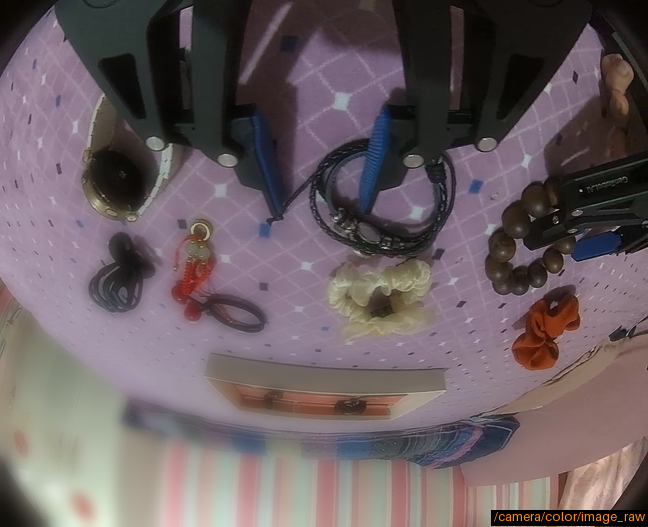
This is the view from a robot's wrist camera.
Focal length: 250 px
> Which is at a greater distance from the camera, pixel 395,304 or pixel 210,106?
pixel 395,304
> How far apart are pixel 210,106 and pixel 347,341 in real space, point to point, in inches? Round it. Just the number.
9
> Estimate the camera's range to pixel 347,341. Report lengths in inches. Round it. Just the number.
9
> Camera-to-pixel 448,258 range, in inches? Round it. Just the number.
6
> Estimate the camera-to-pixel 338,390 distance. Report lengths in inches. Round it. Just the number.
11
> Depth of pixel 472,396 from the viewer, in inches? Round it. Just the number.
20
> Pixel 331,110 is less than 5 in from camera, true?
Yes
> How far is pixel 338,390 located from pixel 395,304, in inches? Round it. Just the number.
7
